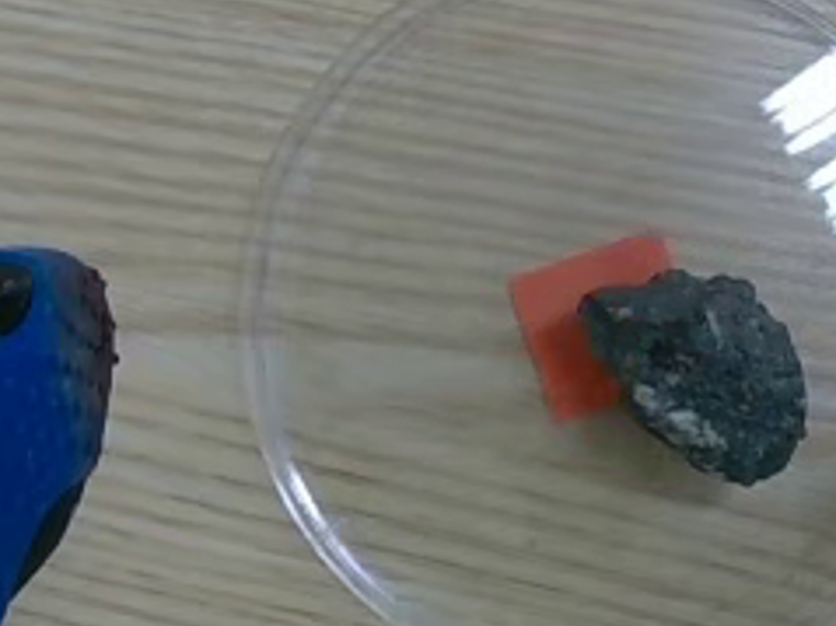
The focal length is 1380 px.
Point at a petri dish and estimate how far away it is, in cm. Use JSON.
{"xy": [585, 92], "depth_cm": 18.3}
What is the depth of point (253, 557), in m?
0.178
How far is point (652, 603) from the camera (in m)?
0.177
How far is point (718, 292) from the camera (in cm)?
16.9
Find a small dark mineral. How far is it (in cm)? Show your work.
Position in the image: (701, 361)
Edge pixels: (654, 277), (769, 473)
Span in pixels = sqrt((769 - 654)**2 + (473 - 277)**2) = 227 px
True span ~ 2.8 cm
Distance from the camera = focal length * true span / span in pixels = 1380 * 2.8 / 227 = 17.0 cm
